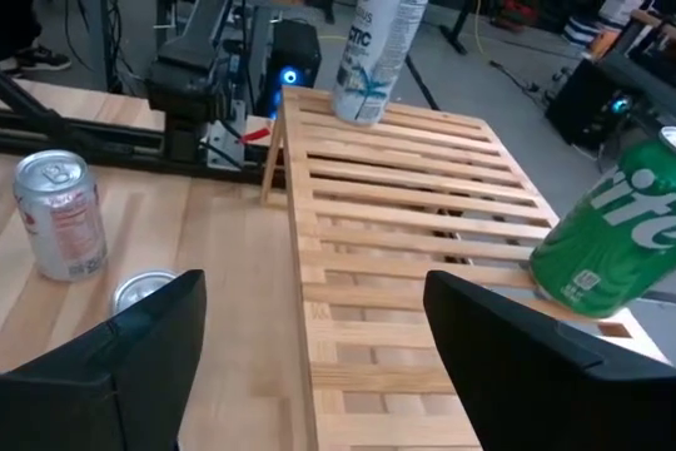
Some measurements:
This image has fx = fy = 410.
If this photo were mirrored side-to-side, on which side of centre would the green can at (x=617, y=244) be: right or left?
left
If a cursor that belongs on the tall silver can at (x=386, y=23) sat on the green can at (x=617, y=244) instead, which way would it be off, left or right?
right
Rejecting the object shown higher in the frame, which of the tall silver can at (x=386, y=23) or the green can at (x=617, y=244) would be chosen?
the green can
